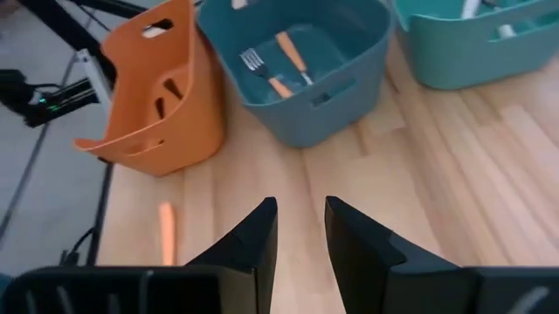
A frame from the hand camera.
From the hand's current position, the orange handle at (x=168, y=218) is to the left.
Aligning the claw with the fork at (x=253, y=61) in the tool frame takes 0.053 meters to the left and 0.040 meters up.
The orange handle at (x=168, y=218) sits 0.395 meters from the camera.
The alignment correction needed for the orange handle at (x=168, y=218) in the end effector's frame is 0.164 meters to the left and 0.162 meters down.
